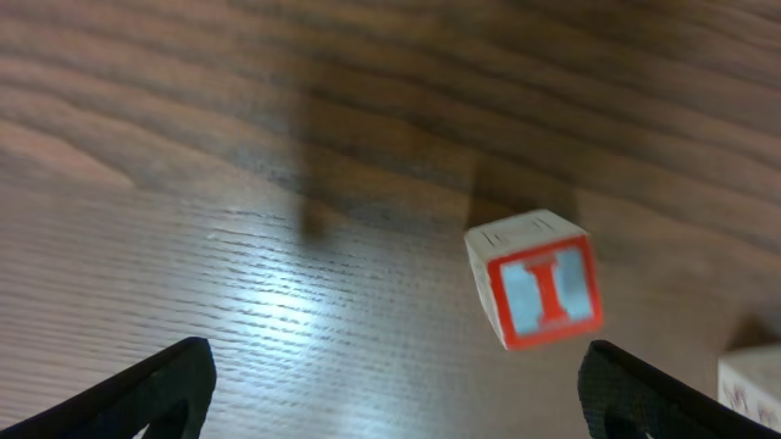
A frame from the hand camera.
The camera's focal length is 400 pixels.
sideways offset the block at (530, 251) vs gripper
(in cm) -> Right 3.8 centimeters
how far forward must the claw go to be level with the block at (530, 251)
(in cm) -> 2.3 centimeters
